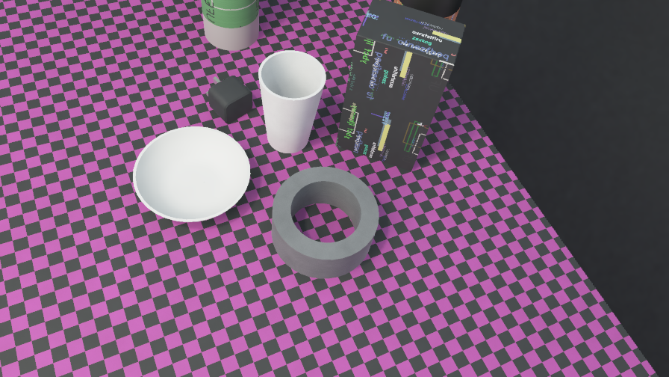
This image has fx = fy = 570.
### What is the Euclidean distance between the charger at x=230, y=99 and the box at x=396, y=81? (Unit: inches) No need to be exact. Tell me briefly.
Roughly 8 inches in a straight line.

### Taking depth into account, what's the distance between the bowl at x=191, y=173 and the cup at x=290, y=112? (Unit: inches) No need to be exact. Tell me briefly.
About 6 inches.

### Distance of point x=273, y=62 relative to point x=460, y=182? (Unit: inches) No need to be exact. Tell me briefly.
approx 11 inches

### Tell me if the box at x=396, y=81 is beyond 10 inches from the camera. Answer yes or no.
yes

